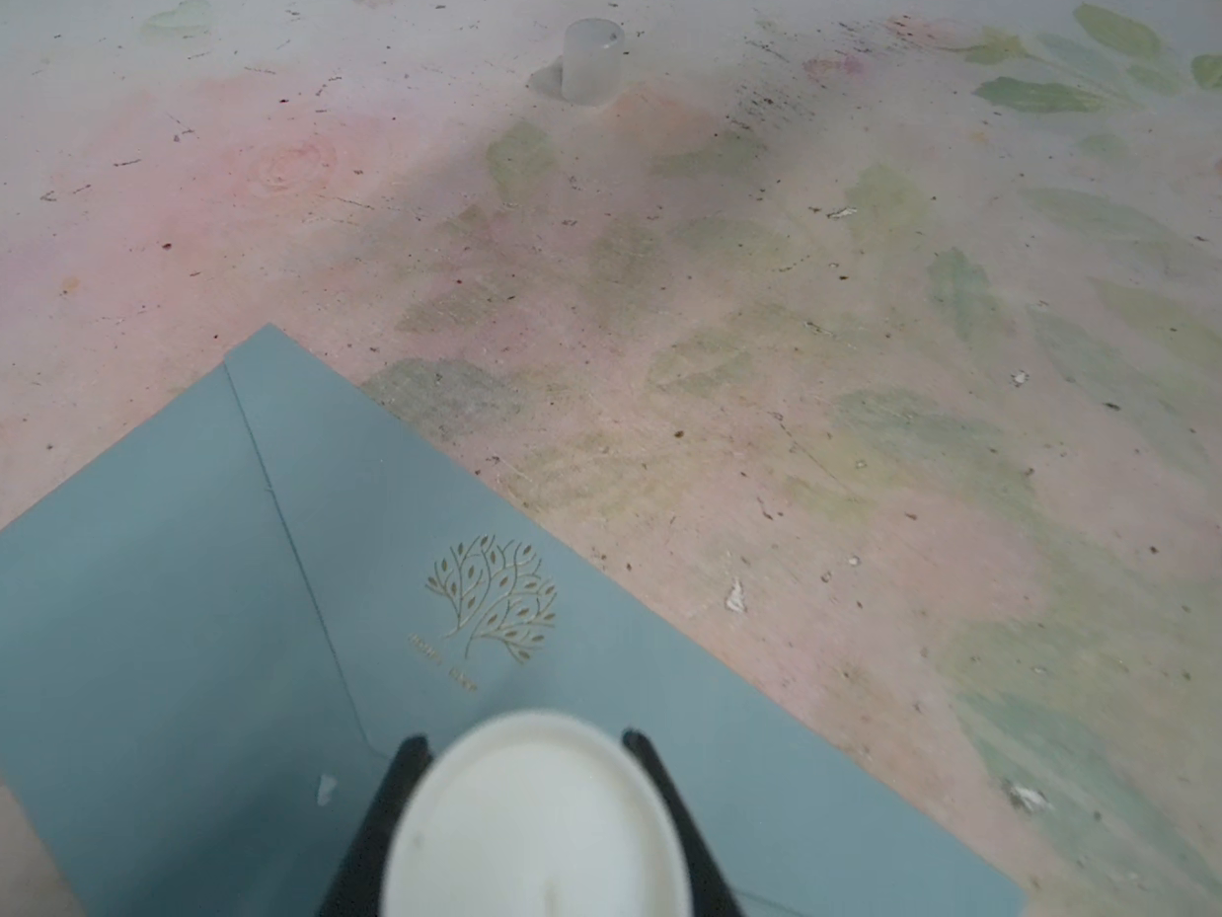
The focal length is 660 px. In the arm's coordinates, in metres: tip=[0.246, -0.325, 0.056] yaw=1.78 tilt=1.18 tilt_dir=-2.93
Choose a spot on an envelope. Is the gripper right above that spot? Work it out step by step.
Envelope: pixel (271, 593)
Going straight down, the gripper lands at: (513, 765)
Error right in the picture ≈ -0.059 m
Error up in the picture ≈ 0.046 m
Picture right, in the arm's axes = (cos(yaw), sin(yaw)) = (cos(1.78), sin(1.78)) = (-0.208, 0.978)
Picture up, in the arm's axes = (-sin(yaw), cos(yaw)) = (-0.978, -0.208)
Move = error right · picture right + error up · picture up = -0.059 · (-0.208, 0.978) + 0.046 · (-0.978, -0.208) = (-0.033, -0.067) m
Goal = tip + move = (0.246, -0.325) + (-0.033, -0.067) = (0.213, -0.392) m
Length of the move = √((-0.033)² + (-0.067)²) = 0.075 m
Lined up (within 0.02 m)? 0.075 ≥ 0.02, so no
